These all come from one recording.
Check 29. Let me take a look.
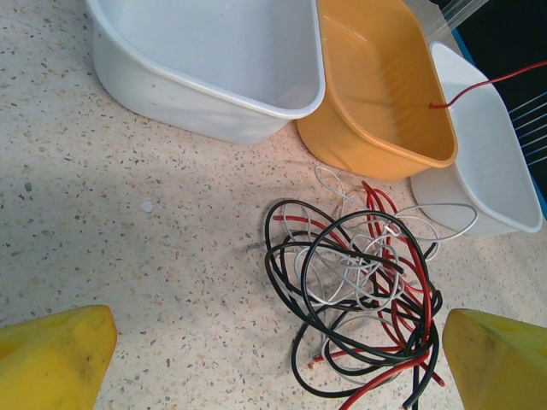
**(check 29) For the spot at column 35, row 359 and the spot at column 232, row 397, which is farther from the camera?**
the spot at column 232, row 397

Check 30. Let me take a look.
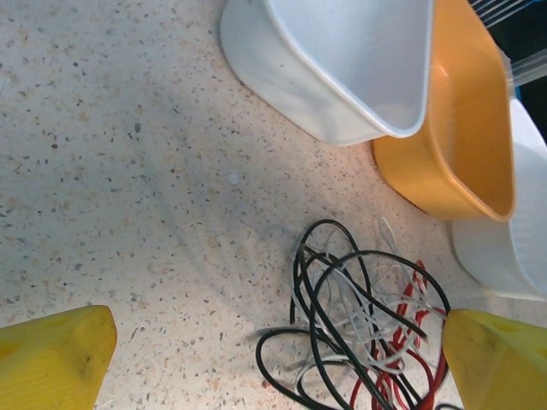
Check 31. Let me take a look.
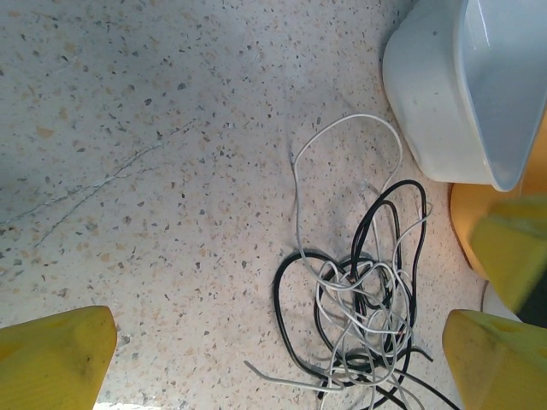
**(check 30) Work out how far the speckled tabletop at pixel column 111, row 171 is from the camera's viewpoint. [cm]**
16.8cm

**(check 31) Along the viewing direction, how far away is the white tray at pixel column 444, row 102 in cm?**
22.5cm

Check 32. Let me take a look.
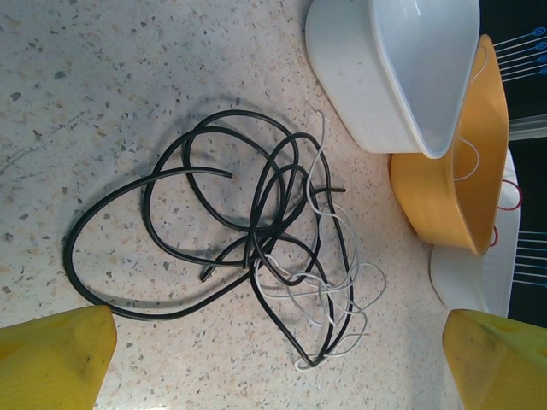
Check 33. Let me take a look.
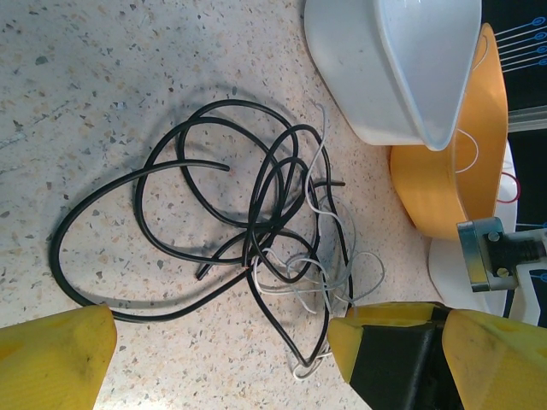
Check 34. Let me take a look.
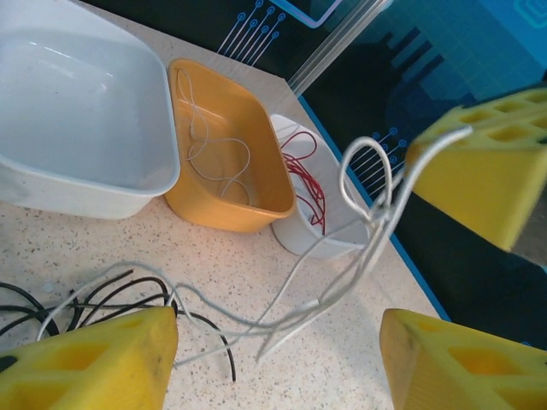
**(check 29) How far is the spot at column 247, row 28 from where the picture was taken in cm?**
32.7cm

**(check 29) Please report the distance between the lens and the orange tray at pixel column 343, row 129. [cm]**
25.6cm

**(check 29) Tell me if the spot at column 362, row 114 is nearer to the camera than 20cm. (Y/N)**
N

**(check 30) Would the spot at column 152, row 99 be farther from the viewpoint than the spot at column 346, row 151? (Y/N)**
N

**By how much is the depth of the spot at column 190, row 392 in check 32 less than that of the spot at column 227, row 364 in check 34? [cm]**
13.2cm

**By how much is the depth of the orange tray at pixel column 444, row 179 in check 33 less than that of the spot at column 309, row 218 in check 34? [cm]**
26.2cm

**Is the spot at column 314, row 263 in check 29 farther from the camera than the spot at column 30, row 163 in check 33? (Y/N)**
Y

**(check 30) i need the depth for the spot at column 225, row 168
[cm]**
21.0cm

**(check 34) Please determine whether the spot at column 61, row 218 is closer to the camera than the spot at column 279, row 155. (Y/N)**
Y

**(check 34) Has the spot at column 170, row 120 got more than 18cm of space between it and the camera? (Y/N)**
Y

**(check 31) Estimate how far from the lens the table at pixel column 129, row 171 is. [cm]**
14.4cm

